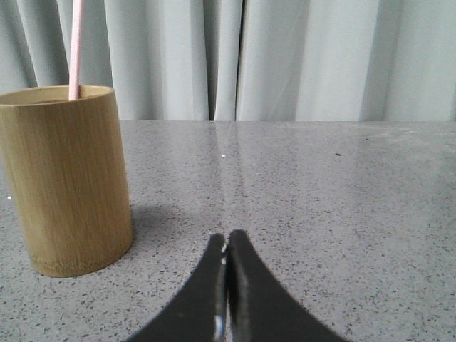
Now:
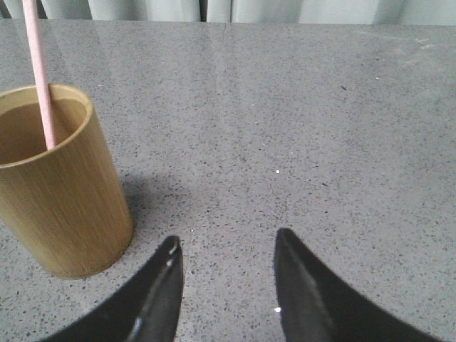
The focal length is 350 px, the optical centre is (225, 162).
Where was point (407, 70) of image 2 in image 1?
[395, 145]
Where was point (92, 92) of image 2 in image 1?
hidden
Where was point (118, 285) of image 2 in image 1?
[111, 282]
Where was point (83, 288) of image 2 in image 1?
[73, 284]
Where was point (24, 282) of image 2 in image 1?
[11, 279]
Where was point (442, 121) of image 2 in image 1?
[435, 173]
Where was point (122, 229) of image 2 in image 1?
[122, 226]
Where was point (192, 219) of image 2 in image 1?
[193, 234]
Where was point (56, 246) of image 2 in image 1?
[56, 218]
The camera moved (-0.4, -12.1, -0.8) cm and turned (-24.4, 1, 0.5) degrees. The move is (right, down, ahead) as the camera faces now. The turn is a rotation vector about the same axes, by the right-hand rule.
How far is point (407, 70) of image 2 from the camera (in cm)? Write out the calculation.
In image 1: (395, 145)
Lens distortion: small
Without the rotation = (395, 145) rotated by (24.4, -1, -0.5) degrees = (407, -19)
Disparity in y = -19 - 70 = -89 px
Pixels from centre = -19 - 162 = -181 px
Depth = (focal length × move down - pixels from centre × move ahead) / disparity = (350 × (-12.1) - (-181) × (-0.8)) / (-89) = (-4235 - 144.8) / (-89) = -4379.8 / (-89) = 49.2 cm
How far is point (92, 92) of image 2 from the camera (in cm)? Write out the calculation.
In image 1: hidden, so can't triangulate
Estimated depth ≈ 45.9 cm
